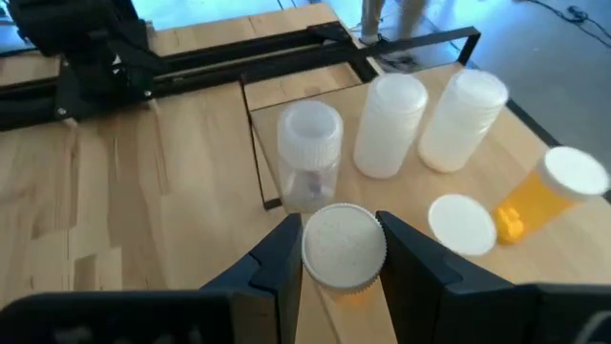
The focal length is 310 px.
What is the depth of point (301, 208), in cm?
19.1
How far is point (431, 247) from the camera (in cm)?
7.7
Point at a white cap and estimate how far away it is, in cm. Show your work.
Position in the image: (345, 240)
Edge pixels: (337, 289), (350, 204)
Size in pixels = √((350 − 337)² + (289 − 204)²) = 86 px
True size ≈ 2.5 cm
Depth = focal length × true size / size in pixels = 310 × 2.5 / 86 = 9.0 cm
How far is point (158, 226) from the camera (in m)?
0.335
